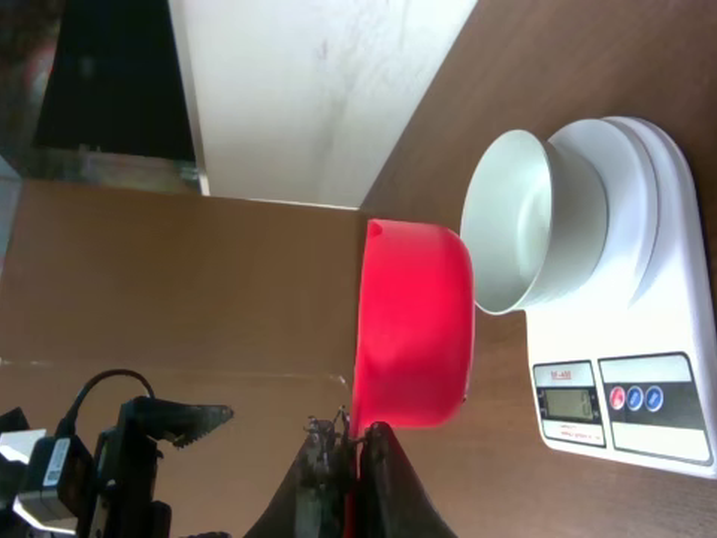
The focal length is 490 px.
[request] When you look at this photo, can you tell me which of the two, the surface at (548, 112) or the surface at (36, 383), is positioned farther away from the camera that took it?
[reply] the surface at (36, 383)
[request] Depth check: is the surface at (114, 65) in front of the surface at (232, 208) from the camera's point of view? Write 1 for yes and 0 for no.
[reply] 1
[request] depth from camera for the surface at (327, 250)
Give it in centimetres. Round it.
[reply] 116 cm
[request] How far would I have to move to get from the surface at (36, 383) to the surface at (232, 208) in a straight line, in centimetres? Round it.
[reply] 54 cm
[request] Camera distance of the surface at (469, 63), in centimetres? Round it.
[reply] 60 cm
